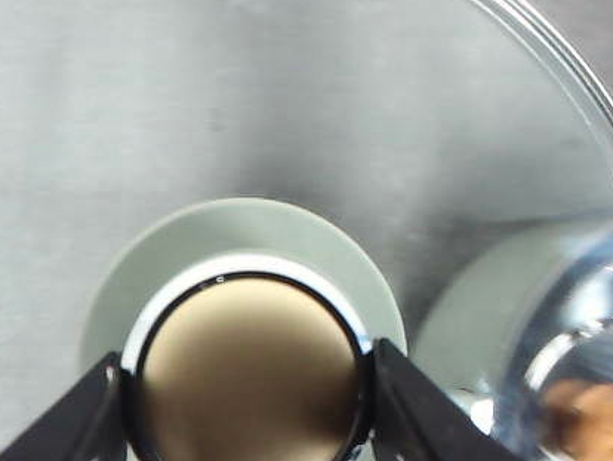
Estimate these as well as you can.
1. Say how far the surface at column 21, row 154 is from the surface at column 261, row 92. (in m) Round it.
0.16 meters
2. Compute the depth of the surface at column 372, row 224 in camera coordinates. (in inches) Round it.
17 inches
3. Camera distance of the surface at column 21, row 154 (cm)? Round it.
42 centimeters
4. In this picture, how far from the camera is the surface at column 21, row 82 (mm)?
424 millimeters
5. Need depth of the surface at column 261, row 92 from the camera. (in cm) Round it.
44 centimeters
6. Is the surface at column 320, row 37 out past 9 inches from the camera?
yes
